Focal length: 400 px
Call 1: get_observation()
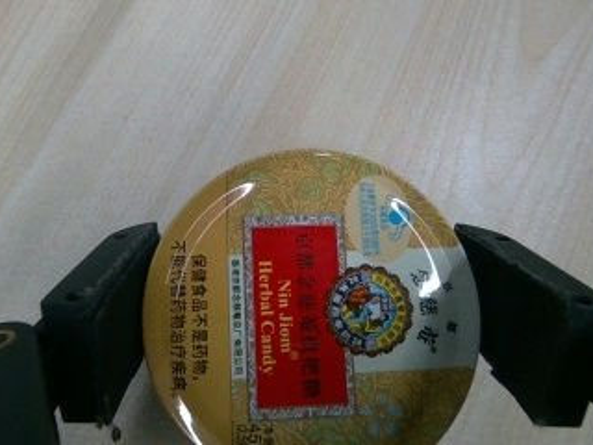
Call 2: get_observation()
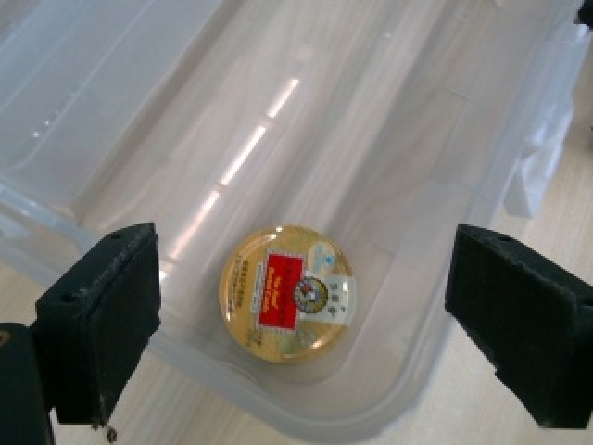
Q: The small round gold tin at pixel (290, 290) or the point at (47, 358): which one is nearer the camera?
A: The point at (47, 358).
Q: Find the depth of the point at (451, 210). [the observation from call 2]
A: 254 mm.
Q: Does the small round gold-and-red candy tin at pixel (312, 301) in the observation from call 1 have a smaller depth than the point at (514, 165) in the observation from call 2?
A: Yes.
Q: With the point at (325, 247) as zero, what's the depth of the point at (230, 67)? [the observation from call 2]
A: 64 mm.
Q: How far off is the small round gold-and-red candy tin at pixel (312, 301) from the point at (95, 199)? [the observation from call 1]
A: 70 mm.
